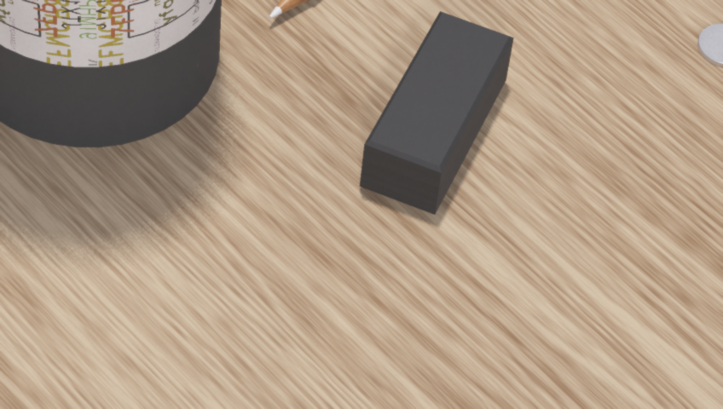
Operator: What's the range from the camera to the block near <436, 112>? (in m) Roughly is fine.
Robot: 0.78
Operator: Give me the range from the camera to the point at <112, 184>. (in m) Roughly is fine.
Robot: 0.78
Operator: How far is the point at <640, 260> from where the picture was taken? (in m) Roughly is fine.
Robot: 0.78
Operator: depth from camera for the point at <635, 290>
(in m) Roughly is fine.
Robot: 0.77
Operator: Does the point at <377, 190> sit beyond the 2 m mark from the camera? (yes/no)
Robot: no
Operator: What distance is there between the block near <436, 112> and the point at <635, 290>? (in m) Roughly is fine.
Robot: 0.09
